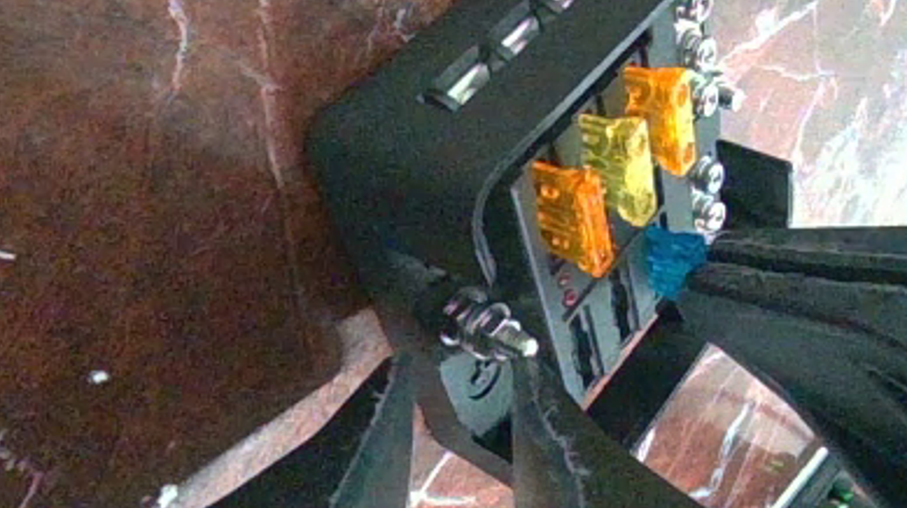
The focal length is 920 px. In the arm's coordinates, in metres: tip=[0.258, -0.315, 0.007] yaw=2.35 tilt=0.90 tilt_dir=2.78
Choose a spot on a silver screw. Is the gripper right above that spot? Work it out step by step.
Silver screw: pixel (467, 315)
Going straight down, the gripper lands at: (426, 366)
Offset right in the picture ≈ 0.006 m
Offset up in the picture ≈ 0.010 m
Picture right, in the arm's axes = (cos(yaw), sin(yaw)) = (cos(2.35), sin(2.35)) = (-0.703, 0.711)
Picture up, in the arm's axes = (-sin(yaw), cos(yaw)) = (-0.711, -0.703)
Move = offset right × picture right + offset up × picture up = 0.006 × (-0.703, 0.711) + 0.010 × (-0.711, -0.703) = (-0.011, -0.003) m
Target = tip + move = (0.258, -0.315) + (-0.011, -0.003) = (0.247, -0.318) m
Length of the move = √((-0.011)² + (-0.003)²) = 0.011 m
Lined up (within 0.02 m)? 0.011 < 0.02, so yes
